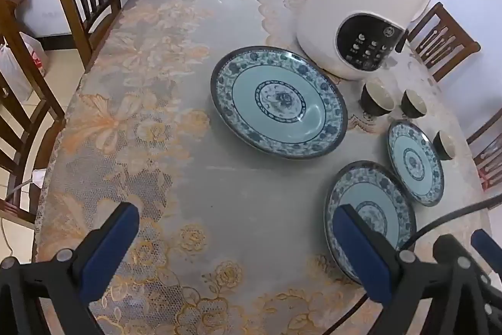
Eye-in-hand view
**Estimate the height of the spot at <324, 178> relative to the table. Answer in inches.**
0.0 inches.

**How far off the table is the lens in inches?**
8.2 inches.

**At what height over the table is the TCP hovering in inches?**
3.2 inches.

